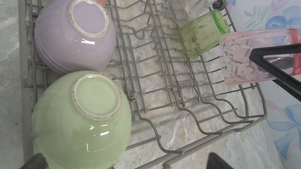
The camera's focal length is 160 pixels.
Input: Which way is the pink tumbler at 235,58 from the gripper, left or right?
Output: Right.
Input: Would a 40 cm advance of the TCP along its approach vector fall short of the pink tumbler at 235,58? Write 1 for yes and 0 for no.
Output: 0
